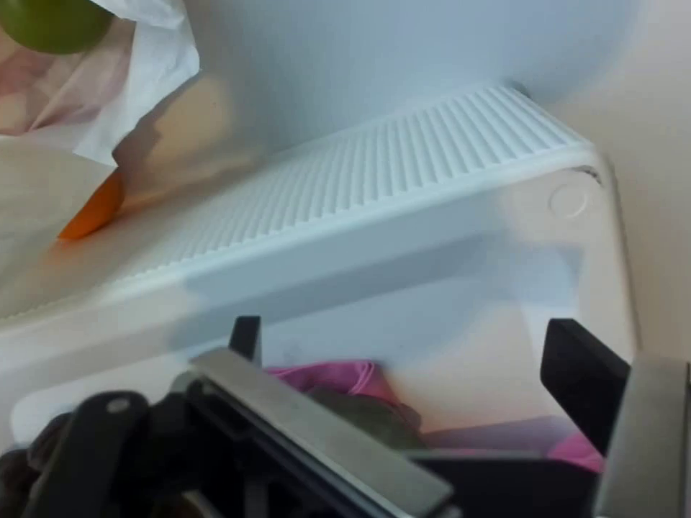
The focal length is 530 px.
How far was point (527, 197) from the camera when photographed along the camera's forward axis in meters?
0.21

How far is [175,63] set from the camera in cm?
27.9

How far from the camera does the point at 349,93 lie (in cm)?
34.5

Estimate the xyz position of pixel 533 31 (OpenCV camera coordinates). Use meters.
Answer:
(0.111, -0.136, 0.326)

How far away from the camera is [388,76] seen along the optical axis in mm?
340

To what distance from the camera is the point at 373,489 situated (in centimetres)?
7.5

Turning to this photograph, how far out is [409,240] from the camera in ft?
0.72

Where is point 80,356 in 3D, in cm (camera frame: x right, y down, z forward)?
(-13.3, 4.9, 25.6)

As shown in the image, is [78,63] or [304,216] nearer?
[304,216]

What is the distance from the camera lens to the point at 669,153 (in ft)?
1.17

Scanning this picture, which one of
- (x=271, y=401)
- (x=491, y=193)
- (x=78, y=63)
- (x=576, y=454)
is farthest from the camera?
(x=78, y=63)

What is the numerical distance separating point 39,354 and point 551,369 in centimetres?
23.5

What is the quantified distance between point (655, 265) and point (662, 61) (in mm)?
139

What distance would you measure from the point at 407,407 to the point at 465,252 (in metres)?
0.09

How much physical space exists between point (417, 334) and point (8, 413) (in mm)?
221

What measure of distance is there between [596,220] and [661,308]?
241mm

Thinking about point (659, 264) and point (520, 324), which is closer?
point (520, 324)

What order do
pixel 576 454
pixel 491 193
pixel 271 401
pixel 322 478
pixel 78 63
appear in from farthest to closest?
pixel 78 63 > pixel 576 454 > pixel 491 193 > pixel 271 401 > pixel 322 478

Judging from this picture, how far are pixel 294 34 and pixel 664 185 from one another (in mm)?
260

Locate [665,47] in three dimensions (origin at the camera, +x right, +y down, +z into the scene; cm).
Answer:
(18.6, -12.4, 32.6)

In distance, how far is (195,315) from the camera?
0.24 m

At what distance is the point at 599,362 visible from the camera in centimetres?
13.9
